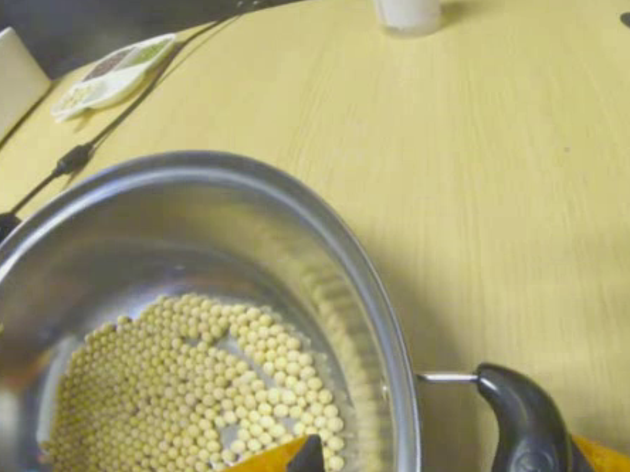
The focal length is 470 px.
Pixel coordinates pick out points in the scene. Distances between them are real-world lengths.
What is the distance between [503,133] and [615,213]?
0.096 m

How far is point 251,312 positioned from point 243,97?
249 mm

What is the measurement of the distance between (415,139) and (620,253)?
15.4 centimetres

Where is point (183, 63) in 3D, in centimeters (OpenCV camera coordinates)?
(-17.1, -23.4, 50.6)

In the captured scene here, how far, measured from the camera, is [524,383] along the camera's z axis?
111 mm

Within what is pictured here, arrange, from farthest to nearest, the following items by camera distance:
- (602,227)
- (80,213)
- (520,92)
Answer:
(520,92), (80,213), (602,227)

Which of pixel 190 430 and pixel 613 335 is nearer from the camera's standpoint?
pixel 613 335

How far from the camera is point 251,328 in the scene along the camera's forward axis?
0.227 m

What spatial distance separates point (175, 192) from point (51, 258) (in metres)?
0.099

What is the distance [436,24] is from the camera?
0.377 m

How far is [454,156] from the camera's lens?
10.47 inches

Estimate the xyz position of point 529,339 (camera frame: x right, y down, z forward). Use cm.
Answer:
(9.3, 5.2, 18.0)

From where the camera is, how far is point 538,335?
0.590 ft

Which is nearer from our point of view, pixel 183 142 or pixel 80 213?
pixel 80 213

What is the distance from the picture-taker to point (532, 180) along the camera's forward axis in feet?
0.772

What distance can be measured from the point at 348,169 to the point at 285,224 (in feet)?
0.400

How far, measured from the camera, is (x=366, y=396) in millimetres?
140

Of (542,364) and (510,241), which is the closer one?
(542,364)

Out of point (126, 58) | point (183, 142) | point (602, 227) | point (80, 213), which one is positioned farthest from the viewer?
point (126, 58)

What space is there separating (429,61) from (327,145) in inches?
5.11

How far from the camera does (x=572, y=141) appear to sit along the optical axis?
245 millimetres

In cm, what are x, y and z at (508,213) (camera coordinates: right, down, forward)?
(10.2, -1.5, 22.7)

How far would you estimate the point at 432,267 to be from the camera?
0.222 metres
